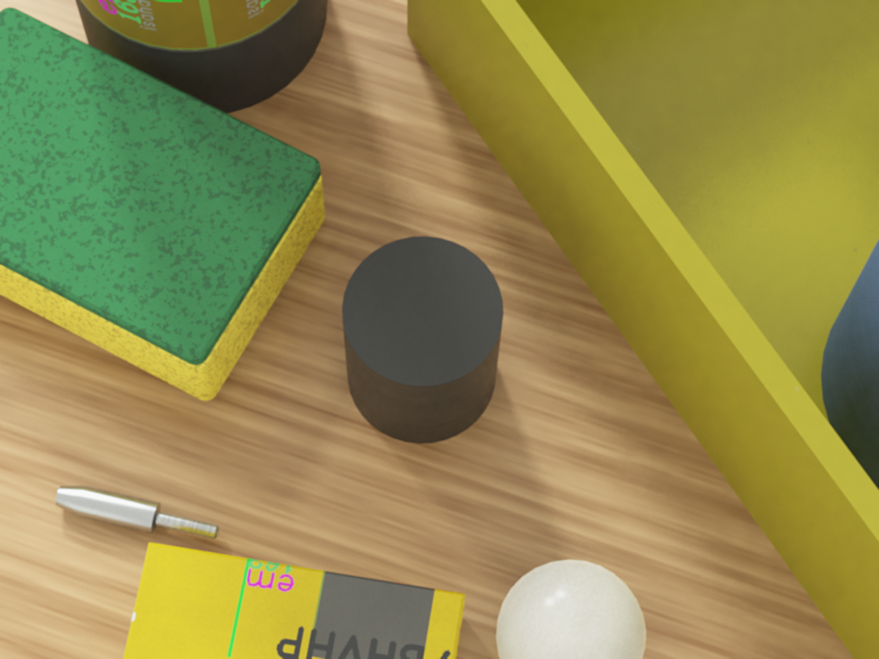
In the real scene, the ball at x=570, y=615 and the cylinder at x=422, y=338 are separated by 8.3 cm, point to point.
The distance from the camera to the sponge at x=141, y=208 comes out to 56.9 cm.
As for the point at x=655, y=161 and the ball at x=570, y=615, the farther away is the point at x=655, y=161.
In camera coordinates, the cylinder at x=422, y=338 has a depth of 54.2 cm.
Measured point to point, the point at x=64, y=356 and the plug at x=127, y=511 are 5.4 cm apart.
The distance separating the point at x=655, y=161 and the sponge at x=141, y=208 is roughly 15.6 cm.
